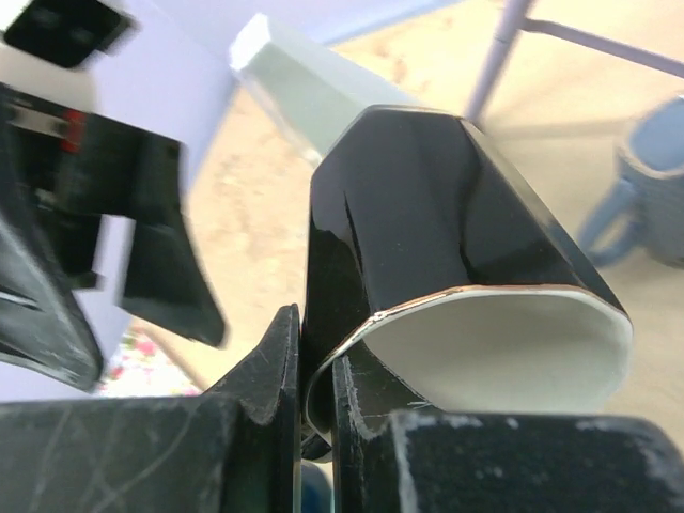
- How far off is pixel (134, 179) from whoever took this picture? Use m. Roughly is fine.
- 0.25 m.
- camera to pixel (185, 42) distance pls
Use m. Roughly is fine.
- 0.81 m.
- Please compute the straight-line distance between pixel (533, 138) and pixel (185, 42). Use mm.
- 681 mm.
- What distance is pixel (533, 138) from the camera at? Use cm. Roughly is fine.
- 37 cm.
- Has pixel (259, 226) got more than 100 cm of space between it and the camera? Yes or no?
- No.
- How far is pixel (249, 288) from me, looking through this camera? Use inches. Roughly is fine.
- 22 in.
